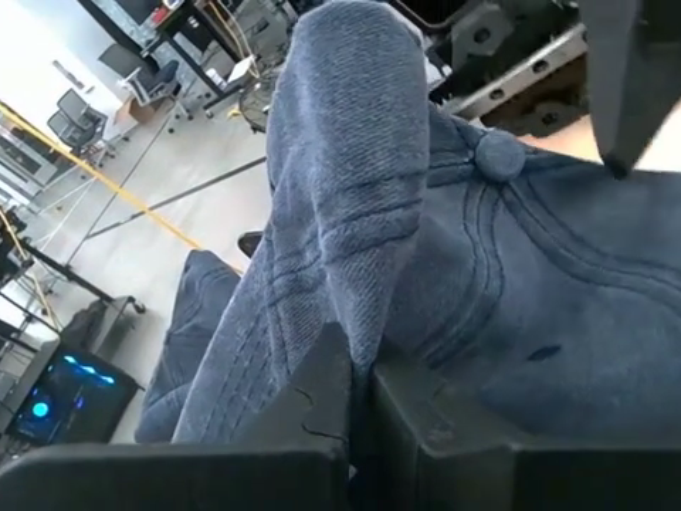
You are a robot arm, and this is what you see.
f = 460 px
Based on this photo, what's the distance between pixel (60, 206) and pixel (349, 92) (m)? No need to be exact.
distance from pixel (60, 206) to pixel (349, 92) is roughly 6.2 meters
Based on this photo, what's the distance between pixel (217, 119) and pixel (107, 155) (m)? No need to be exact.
distance from pixel (217, 119) to pixel (107, 155) is roughly 2.2 meters
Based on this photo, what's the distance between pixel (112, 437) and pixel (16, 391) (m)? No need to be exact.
distance from pixel (112, 437) to pixel (16, 391) is roughly 0.5 meters
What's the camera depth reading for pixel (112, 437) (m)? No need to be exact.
The depth at pixel (112, 437) is 2.2 meters.
